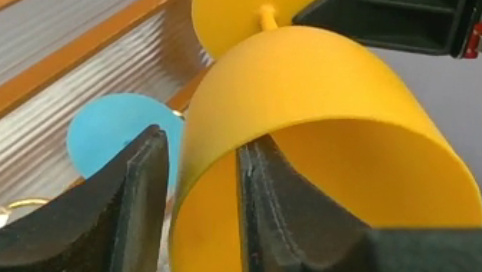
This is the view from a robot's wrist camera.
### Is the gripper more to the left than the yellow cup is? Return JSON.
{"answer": true}

